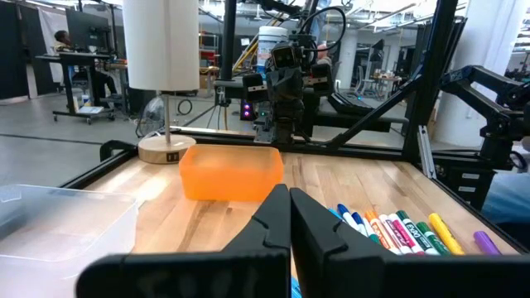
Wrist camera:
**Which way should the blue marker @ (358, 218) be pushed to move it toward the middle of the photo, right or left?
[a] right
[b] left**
[b]

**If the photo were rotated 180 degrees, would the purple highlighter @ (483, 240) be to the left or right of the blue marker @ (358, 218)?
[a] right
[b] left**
[b]

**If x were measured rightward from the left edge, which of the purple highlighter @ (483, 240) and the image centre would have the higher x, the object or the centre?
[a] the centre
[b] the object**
[b]

